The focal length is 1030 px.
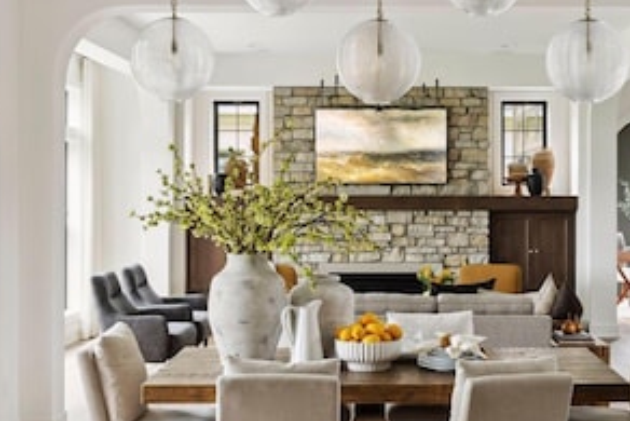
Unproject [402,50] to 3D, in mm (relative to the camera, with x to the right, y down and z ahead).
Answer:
(373, -680, 4356)

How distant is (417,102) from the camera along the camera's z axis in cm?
1110

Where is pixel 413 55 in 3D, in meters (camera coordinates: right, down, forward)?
(0.43, -0.67, 4.42)

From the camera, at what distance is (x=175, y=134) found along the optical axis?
11.1 metres

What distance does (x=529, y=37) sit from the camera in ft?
31.6

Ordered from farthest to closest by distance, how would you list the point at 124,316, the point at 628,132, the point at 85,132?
1. the point at 628,132
2. the point at 85,132
3. the point at 124,316

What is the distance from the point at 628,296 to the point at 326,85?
560 centimetres

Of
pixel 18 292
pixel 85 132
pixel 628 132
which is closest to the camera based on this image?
pixel 18 292

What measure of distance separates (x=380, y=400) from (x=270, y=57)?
7.66 metres

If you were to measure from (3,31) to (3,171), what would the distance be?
2.53 feet

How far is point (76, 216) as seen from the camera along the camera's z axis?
10.6 meters

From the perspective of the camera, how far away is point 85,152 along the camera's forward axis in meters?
10.6

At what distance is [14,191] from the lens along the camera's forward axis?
588 centimetres

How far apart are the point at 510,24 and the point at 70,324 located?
4969 mm

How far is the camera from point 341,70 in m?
4.42

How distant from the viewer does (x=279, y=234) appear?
429 cm

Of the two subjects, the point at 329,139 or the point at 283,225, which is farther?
the point at 329,139

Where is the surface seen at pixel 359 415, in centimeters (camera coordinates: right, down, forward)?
(29, 133, 668)

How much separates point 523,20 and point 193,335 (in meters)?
3.90

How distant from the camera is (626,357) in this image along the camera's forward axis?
903 centimetres

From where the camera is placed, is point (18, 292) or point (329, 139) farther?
point (329, 139)

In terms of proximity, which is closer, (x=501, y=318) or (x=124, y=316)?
(x=501, y=318)

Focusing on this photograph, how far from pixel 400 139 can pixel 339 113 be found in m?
0.71
